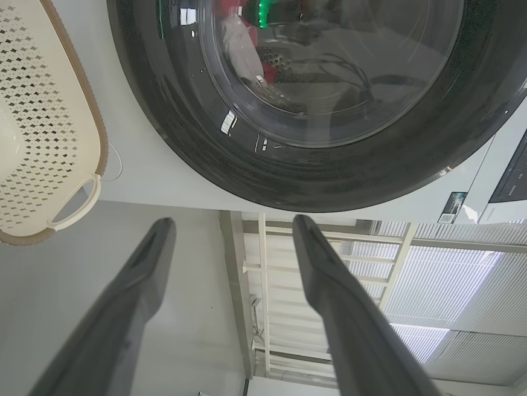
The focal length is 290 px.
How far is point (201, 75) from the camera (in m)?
0.393
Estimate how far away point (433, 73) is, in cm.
34.1
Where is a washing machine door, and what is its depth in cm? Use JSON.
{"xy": [171, 113], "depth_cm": 38.9}
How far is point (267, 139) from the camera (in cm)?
42.1
